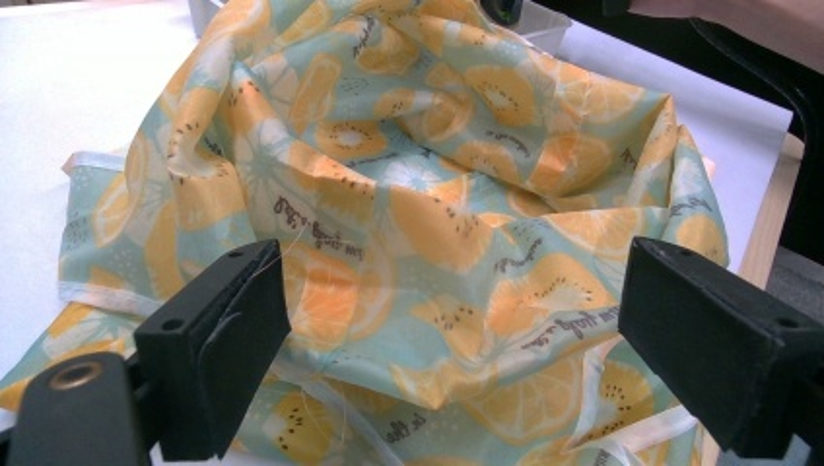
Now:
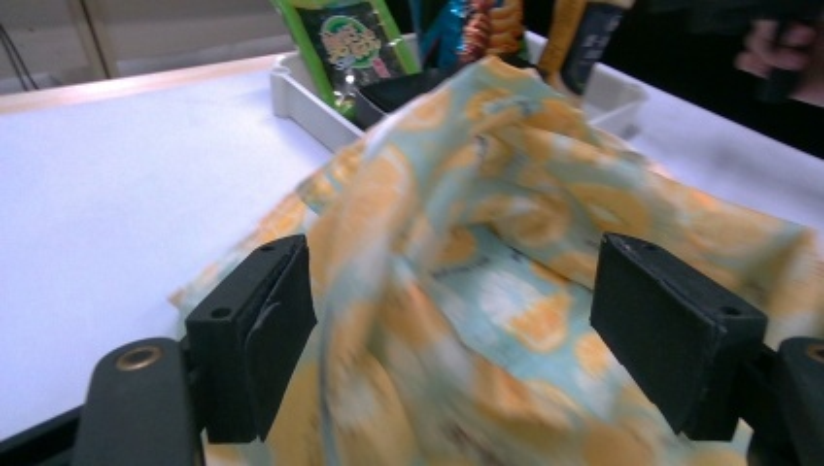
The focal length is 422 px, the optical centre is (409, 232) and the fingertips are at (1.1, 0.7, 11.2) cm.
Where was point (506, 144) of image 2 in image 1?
[405, 36]
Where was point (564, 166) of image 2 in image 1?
[457, 50]
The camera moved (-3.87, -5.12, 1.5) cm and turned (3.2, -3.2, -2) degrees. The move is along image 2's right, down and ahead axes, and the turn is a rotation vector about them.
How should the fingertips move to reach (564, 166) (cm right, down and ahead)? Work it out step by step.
In image 1: (457, 50)
Lens distortion: small
Corrected for the turn = (457, 50) rotated by (-3.2, 3.2, 2) degrees = (486, 78)
Shift in y = 78 − 166 = -88 px
Pixels from centre = 78 − 232 = -154 px
Depth = (focal length × move down − pixels from centre × move ahead) / shift = (422 × (-5.12) − (-154) × 1.5) / (-88) = (-2160.64 − (-231)) / (-88) = -1929.64 / (-88) = 21.9 cm
Right of the camera = (x − centre x) × depth / focal length = (564 − 409) × 21.9 / 422 = 8.0 cm
Down from the camera = (y − centre y) × depth / focal length = (166 − 232) × 21.9 / 422 = -3.4 cm
Offset = (right, down, depth) − fingertips = (8.0, -3.4, 21.9) − (1.1, 0.7, 11.2) = (6.9, -4.1, 10.7) cm
Would closing now pinch that exact spot? no
